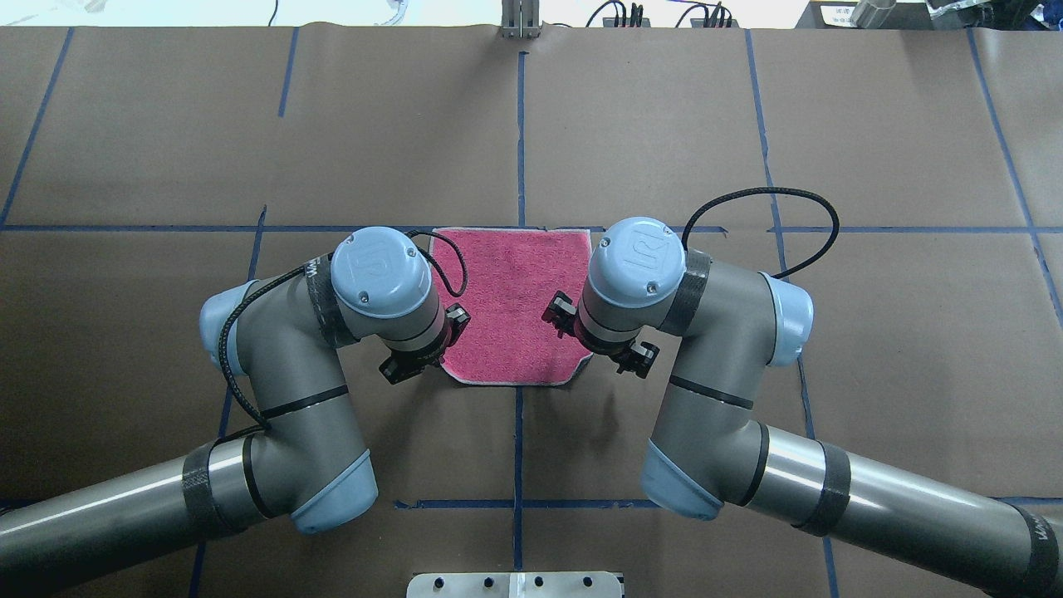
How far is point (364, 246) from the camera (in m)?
0.482
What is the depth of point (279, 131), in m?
0.950
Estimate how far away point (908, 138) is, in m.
0.966
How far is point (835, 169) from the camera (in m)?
0.939
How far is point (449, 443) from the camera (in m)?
0.784
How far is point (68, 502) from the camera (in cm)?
46.6
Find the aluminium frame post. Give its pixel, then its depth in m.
(520, 18), 0.991 m
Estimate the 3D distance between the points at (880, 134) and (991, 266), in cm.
26.7
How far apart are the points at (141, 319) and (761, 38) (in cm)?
110.4
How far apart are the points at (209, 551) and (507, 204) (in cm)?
62.0
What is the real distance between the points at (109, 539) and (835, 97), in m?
1.129
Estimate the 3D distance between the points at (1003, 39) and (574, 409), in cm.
102.0
